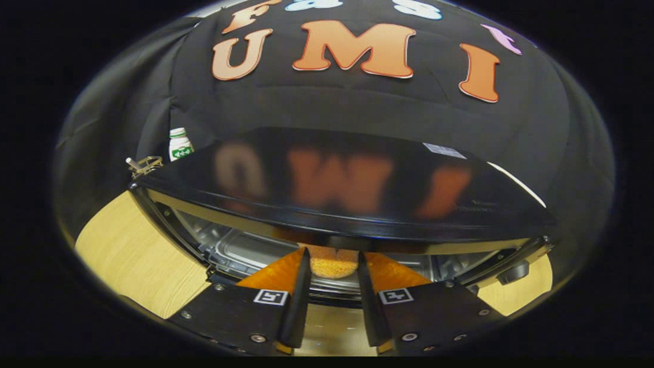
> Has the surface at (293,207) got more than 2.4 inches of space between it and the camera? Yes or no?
yes
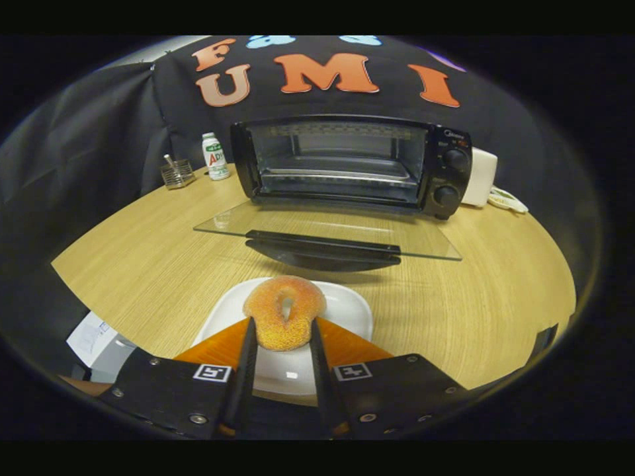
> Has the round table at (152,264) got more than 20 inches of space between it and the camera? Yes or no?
no
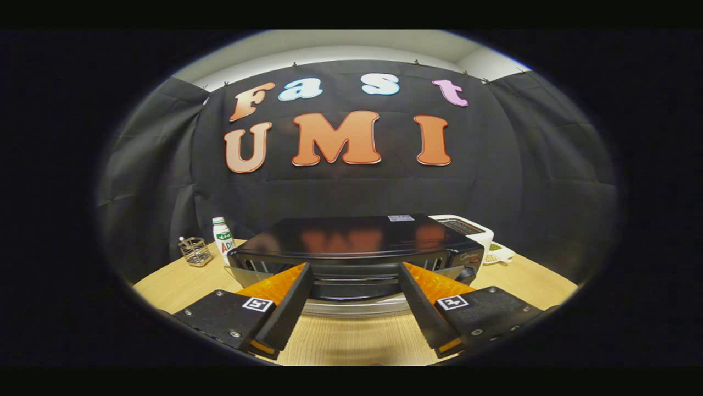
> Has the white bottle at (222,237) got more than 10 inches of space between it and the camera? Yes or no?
yes
